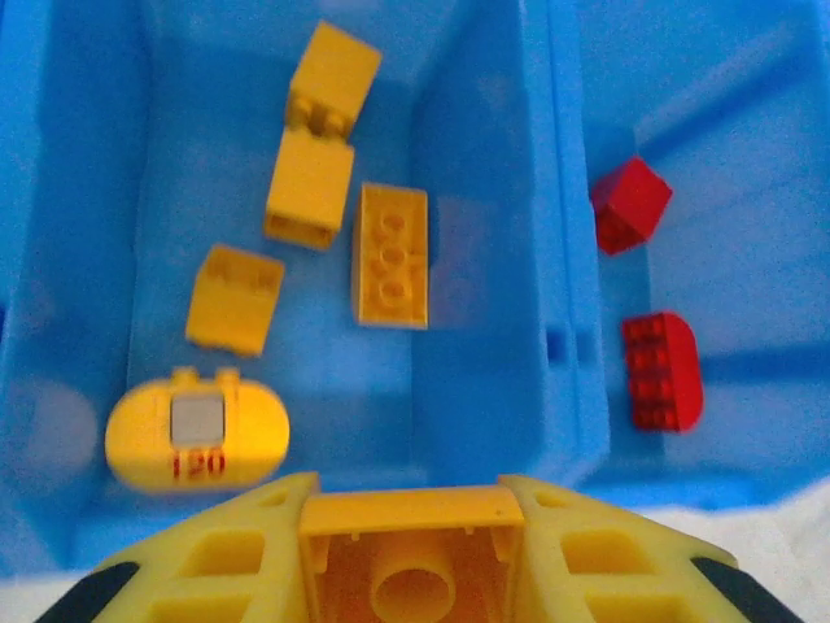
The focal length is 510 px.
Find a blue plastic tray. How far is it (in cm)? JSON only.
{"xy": [143, 107], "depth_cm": 21.5}
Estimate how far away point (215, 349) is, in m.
0.222
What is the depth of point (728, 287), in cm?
25.8
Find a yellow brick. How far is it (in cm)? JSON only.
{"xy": [332, 78], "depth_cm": 22.7}
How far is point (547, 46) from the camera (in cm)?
17.0
